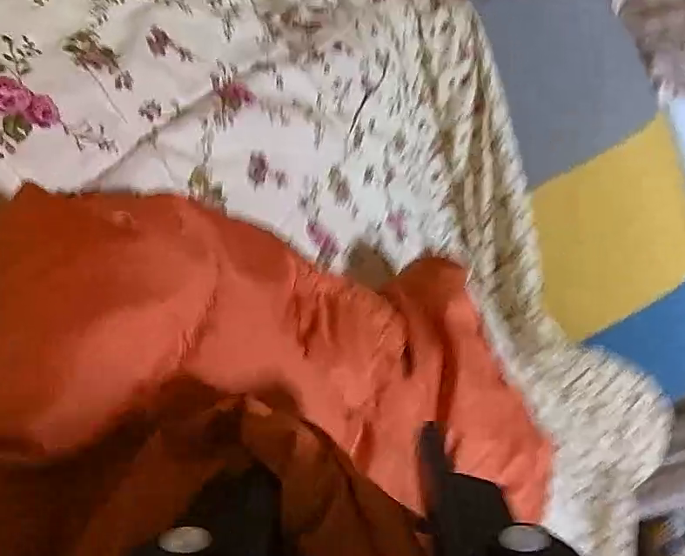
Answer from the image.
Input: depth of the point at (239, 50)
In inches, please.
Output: About 12.0 inches.
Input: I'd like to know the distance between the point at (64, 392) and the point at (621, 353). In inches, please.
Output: About 50.6 inches.
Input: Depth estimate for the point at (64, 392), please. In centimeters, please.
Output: About 11.1 centimeters.
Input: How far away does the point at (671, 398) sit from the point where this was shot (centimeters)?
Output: About 126.0 centimeters.
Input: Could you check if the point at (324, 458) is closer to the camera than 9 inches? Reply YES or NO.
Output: YES.
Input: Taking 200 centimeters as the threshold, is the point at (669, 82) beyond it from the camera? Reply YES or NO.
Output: NO.
